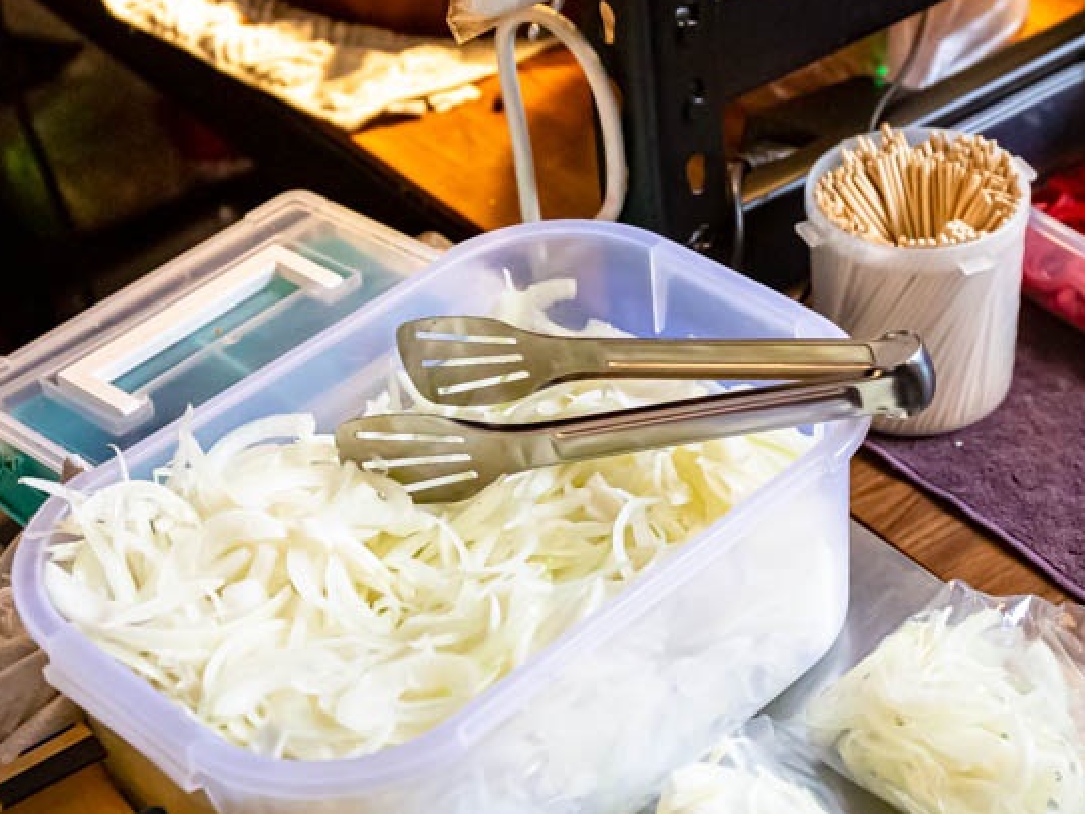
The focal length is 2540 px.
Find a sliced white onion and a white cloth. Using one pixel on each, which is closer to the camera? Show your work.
Sliced white onion: at (374, 565), depth ≈ 96.1 cm
White cloth: at (256, 23), depth ≈ 142.7 cm
Comparison: 96.1 < 142.7
Closer to the camera: sliced white onion
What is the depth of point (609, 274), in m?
1.081
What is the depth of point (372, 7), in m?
1.418
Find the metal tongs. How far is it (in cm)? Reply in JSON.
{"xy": [611, 435], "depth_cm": 95.3}
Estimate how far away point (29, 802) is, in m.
0.970
